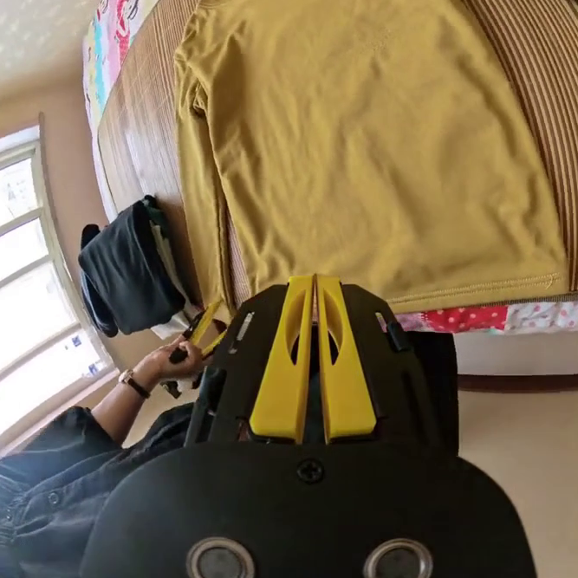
**Question:** Which object lies further away from the lens, the point at <426, 298> or the yellow long sleeve shirt at <361, 110>? Tell me briefly.
**Answer:** The point at <426, 298> is further.

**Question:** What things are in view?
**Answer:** Mustard shirt, bed, dark folded clothes, window, person's arm, watch, yellow-and-black grippers.

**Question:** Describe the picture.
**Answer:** A mustard long-sleeve top lies spread on a bed in front of a black and yellow gripper, with a person's arm, a pile of dark clothes and a bright window to the left.

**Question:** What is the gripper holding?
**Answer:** The gripper doesn't appear to be holding anything.

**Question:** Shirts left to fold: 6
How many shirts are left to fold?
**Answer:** There are 6 shirts left to fold.

